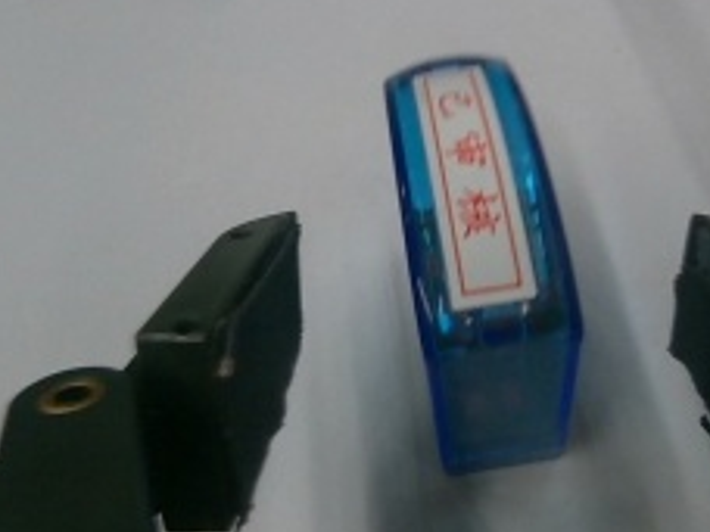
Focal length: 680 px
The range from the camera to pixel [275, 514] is 12.5 cm.
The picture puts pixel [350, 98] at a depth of 17.3 cm.
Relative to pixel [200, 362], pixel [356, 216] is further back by 8.6 cm.
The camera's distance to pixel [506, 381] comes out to 8.7 cm.
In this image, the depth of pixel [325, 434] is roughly 13.1 cm.
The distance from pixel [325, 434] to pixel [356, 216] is 4.9 cm.
